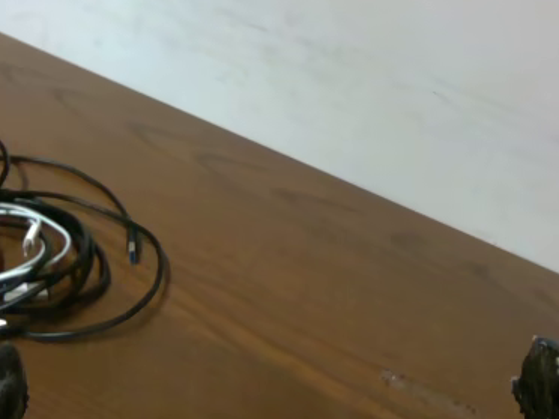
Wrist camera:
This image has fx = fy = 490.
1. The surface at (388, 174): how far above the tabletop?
1.2 inches
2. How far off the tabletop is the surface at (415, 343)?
0.0 inches
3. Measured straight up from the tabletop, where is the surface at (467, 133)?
4.4 inches
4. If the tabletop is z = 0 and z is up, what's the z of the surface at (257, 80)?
3.0 inches
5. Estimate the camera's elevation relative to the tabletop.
9.8 inches
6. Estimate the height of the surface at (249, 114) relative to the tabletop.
1.2 inches
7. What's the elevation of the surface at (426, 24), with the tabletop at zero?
8.0 inches
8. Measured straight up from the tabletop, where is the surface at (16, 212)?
0.7 inches
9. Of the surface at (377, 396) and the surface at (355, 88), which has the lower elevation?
the surface at (377, 396)
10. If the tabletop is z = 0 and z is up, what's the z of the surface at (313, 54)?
5.1 inches
